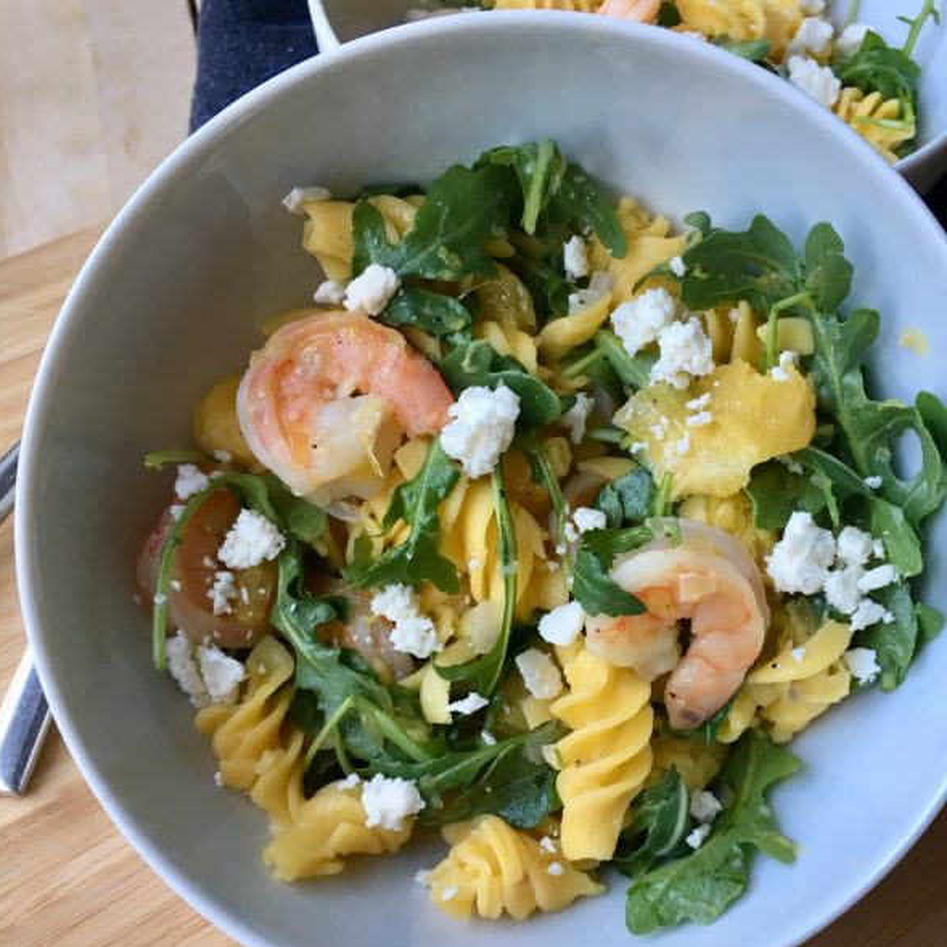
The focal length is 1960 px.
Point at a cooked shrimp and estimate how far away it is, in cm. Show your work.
Pixel: (336, 404)
Opposite edges: (243, 433), (436, 372)
Span in pixels = √((436 - 243)² + (433 - 372)²) = 202 px
Physical span ≈ 3.8 cm
Distance = focal length × physical span / span in pixels = 1960 × 3.8 / 202 = 36.9 cm
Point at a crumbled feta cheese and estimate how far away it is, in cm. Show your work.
Pixel: (481, 428)
Opposite edges: (465, 473), (500, 383)
Span in pixels = √((500 - 465)² + (473 - 383)²) = 97 px
Physical span ≈ 1.8 cm
Distance = focal length × physical span / span in pixels = 1960 × 1.8 / 97 = 36.4 cm
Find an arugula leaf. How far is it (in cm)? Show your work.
Pixel: (508, 569)
Opposite edges: (481, 693), (502, 463)
Span in pixels = √((502 - 481)² + (693 - 463)²) = 231 px
Physical span ≈ 4.3 cm
Distance = focal length × physical span / span in pixels = 1960 × 4.3 / 231 = 36.5 cm
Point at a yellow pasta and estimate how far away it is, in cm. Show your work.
Pixel: (600, 751)
Opposite edges: (594, 859), (606, 663)
Span in pixels = √((606 - 594)² + (859 - 663)²) = 196 px
Physical span ≈ 3.6 cm
Distance = focal length × physical span / span in pixels = 1960 × 3.6 / 196 = 36.0 cm
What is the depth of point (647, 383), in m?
0.369
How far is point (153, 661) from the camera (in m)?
0.372
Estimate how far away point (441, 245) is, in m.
0.366
